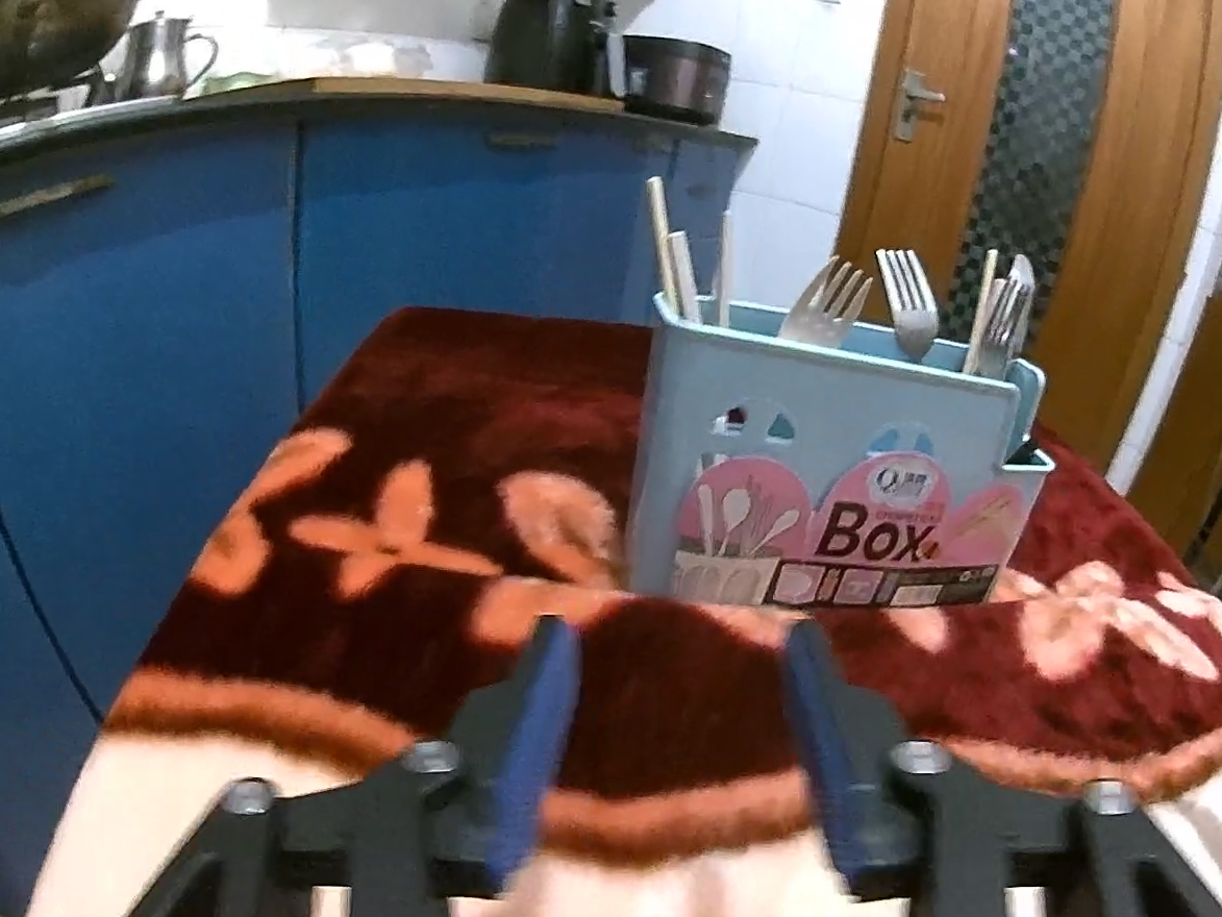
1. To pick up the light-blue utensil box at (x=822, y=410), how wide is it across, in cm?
Approx. 12.7 cm
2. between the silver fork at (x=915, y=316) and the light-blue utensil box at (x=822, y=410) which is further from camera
The silver fork
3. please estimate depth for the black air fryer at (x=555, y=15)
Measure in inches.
Approx. 39.0 in
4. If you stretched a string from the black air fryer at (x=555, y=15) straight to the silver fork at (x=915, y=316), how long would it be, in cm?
Approx. 111.5 cm
